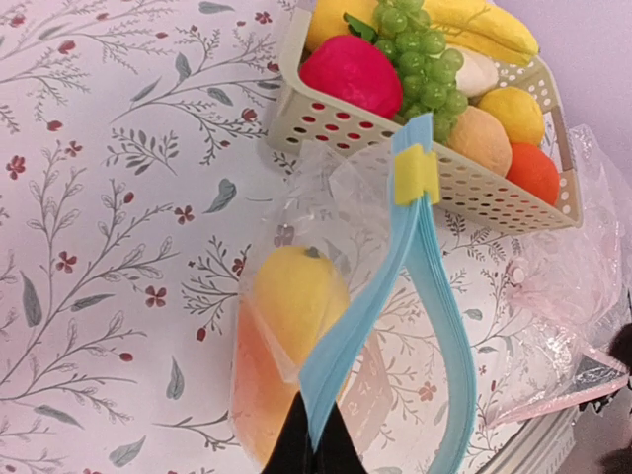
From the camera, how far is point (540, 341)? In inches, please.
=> 12.1in
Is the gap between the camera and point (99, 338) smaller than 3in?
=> No
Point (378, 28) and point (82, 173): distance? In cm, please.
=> 23.3cm
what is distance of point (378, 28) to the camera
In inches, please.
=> 8.6in
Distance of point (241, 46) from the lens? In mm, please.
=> 245mm
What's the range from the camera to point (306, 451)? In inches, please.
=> 2.5in
